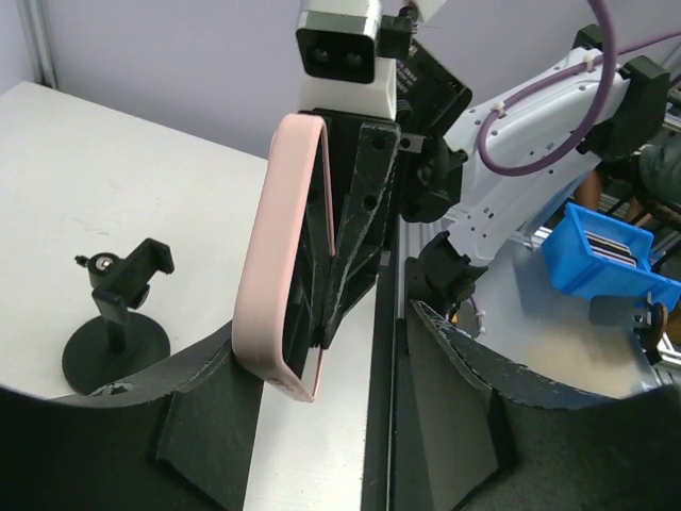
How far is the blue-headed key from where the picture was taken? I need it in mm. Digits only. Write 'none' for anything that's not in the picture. none
Tell me the distance between the camera and the blue bin. I need it in mm. Digits only. Write 'none' for anything that's not in the picture. 826
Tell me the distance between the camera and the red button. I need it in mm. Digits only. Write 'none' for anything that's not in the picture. none
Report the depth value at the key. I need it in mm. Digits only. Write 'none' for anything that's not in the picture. none
nearer the camera? the surface at (199, 170) or the surface at (375, 392) surface at (375, 392)
